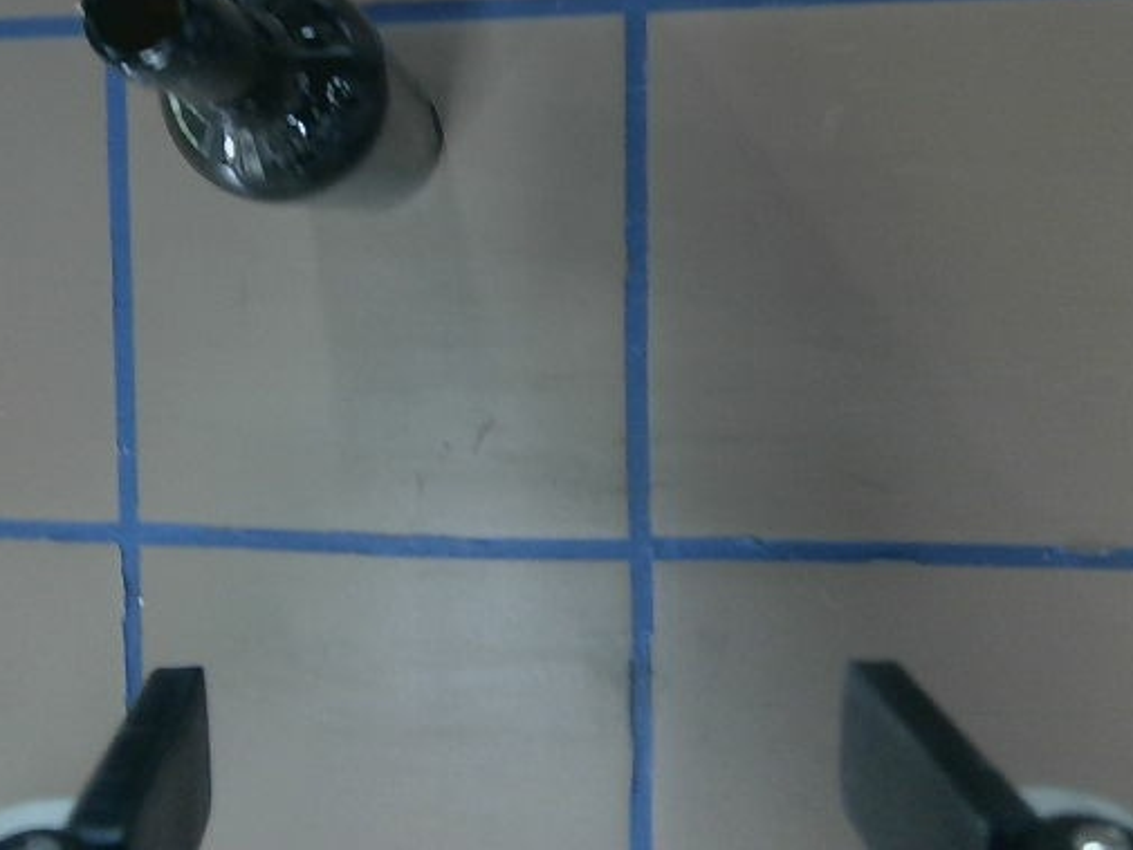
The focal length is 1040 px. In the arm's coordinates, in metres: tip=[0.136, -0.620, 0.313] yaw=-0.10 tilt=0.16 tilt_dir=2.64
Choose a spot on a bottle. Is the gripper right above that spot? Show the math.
Bottle: pixel (288, 104)
Going straight down, the gripper lands at: (564, 410)
Gap right in the image: about -0.072 m
Gap up in the image: about 0.112 m
Image right, in the arm's axes = (cos(yaw), sin(yaw)) = (cos(-0.10), sin(-0.10)) = (0.995, -0.100)
Image up, in the arm's axes = (-sin(yaw), cos(yaw)) = (0.100, 0.995)
Move = gap right * image right + gap up * image up = -0.072 * (0.995, -0.100) + 0.112 * (0.100, 0.995) = (-0.060, 0.119) m
Target = tip + move = (0.136, -0.620) + (-0.060, 0.119) = (0.076, -0.501) m
Length of the move = sqrt((-0.060)^2 + 0.119^2) = 0.133 m
Lined up (within 0.02 m)? 0.133 >= 0.02, so no
